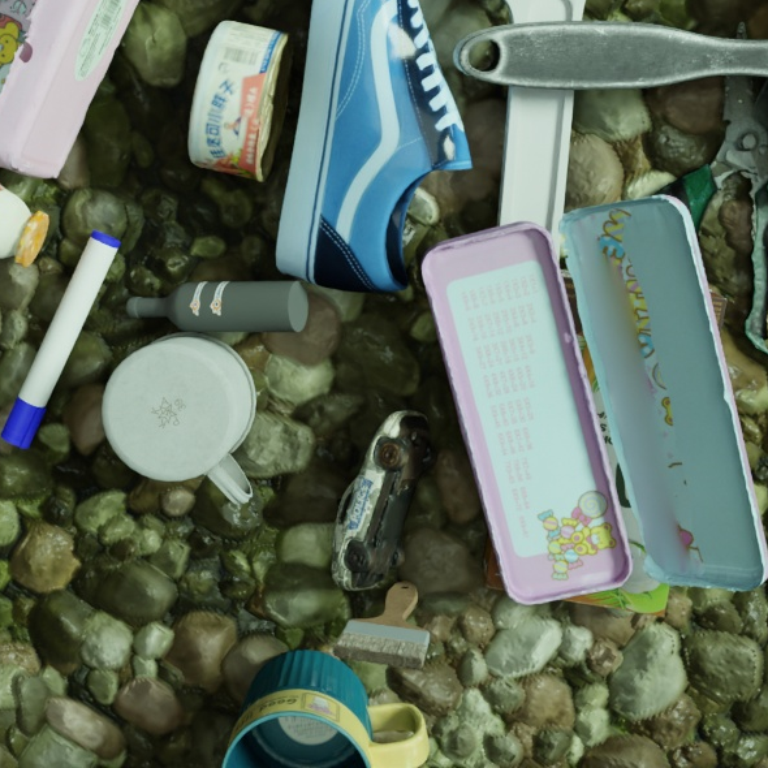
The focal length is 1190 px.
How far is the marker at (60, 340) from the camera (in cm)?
74.2
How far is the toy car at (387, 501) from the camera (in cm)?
71.0
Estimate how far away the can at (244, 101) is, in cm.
68.4
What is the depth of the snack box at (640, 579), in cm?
68.5
